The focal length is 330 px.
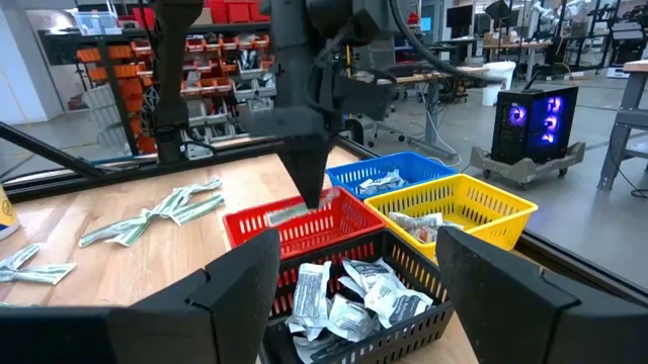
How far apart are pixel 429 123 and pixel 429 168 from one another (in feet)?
9.101

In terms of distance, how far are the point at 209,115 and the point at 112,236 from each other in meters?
1.939

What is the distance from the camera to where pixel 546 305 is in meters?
0.060

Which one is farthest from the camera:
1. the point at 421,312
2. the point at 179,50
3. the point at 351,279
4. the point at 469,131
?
the point at 469,131

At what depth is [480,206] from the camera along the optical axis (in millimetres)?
402

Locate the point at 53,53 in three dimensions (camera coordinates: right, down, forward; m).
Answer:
(-3.501, -1.705, 4.201)

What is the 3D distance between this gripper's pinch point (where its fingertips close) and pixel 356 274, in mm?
199

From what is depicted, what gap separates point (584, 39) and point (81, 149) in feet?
21.297

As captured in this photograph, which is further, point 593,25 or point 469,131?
point 593,25

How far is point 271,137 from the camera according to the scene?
24.9 cm

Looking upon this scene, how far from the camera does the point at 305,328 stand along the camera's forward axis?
260 millimetres

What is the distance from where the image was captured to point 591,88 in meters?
4.564

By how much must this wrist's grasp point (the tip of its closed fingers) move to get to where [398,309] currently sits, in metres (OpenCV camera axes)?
(0.048, 0.081, 0.152)

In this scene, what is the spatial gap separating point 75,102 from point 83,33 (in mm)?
2913

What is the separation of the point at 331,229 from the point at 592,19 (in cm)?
582.6

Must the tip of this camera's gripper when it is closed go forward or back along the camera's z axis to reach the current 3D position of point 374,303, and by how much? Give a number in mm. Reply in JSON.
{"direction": "forward", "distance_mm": 154}

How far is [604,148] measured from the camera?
2770 mm

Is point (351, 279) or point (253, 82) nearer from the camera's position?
point (351, 279)

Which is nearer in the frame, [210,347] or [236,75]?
[210,347]

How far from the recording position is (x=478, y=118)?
3797 mm

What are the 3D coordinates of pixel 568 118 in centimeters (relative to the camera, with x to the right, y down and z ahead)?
(174.3, -47.6, 233.2)

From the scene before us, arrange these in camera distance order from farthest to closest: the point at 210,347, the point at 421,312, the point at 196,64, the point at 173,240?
the point at 196,64 > the point at 173,240 > the point at 421,312 > the point at 210,347

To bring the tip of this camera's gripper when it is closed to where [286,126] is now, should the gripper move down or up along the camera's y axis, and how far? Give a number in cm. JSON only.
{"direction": "up", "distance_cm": 6.2}

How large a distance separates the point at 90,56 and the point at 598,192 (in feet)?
11.574

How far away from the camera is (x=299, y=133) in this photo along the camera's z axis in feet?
0.805

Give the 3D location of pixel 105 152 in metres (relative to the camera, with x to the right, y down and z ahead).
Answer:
(-1.861, -0.281, 2.773)

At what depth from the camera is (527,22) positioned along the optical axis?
175.36 inches
